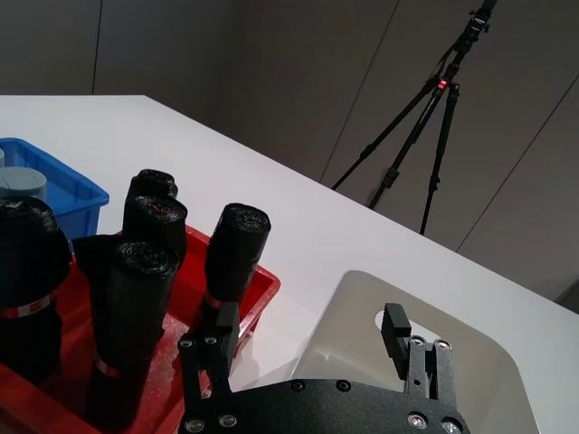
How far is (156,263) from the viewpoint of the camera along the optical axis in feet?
0.73

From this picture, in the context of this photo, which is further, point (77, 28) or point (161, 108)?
point (77, 28)

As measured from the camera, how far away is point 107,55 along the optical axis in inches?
62.21

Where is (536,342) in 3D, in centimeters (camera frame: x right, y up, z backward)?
(46.9, -23.6, -67.3)

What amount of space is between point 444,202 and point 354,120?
68.3 centimetres

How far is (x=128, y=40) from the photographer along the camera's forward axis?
1.63 m

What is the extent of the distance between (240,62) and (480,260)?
1.83 m

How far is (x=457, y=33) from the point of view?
1679mm

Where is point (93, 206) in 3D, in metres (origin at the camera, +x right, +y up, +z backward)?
(-0.228, 0.015, -0.408)

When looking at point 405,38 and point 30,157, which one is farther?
point 405,38

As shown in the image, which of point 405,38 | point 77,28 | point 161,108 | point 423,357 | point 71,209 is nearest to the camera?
point 423,357

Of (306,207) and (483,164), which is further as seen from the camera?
(483,164)

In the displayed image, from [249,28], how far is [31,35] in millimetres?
1100

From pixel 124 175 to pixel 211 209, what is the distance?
0.548ft

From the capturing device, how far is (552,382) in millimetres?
579

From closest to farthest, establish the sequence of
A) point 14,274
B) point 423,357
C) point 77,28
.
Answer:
point 423,357, point 14,274, point 77,28

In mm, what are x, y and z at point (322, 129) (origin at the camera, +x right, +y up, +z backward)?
(186, 526, -2089)

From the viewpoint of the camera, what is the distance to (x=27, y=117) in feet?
2.26

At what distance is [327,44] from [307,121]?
0.43 meters

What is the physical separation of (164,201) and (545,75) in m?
1.91

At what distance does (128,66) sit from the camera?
5.528 feet

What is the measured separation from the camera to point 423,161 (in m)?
1.92

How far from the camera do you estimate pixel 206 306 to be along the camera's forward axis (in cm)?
33.8
